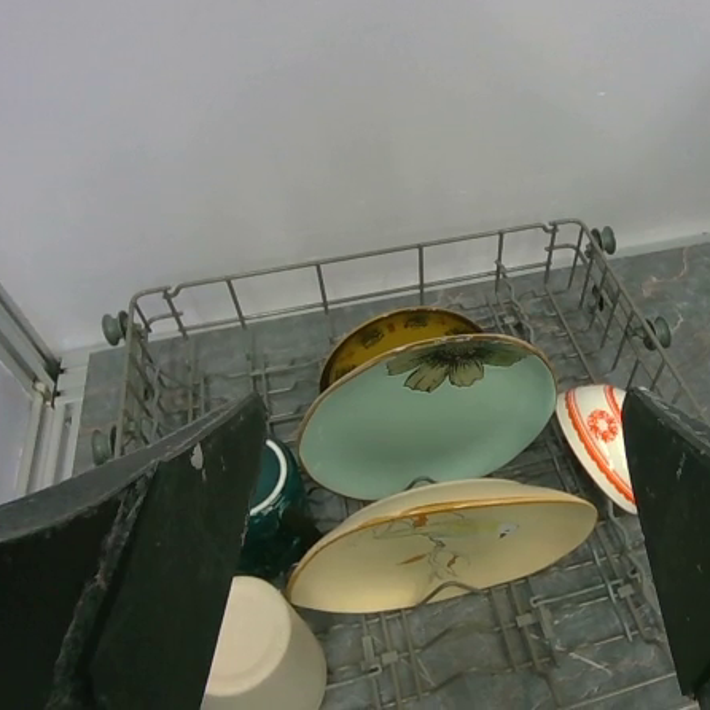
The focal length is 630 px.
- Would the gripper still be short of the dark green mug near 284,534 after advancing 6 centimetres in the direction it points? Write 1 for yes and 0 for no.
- 1
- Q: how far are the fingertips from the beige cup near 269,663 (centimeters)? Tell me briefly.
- 25.5 centimetres, roughly.
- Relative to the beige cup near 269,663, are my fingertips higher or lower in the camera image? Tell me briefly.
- The fingertips are higher in the camera image.
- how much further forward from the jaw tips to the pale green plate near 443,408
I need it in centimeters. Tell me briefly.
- About 17.5 centimetres.
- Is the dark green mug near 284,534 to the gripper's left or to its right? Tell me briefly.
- Easy: left.
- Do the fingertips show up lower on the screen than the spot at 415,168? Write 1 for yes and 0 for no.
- 1.
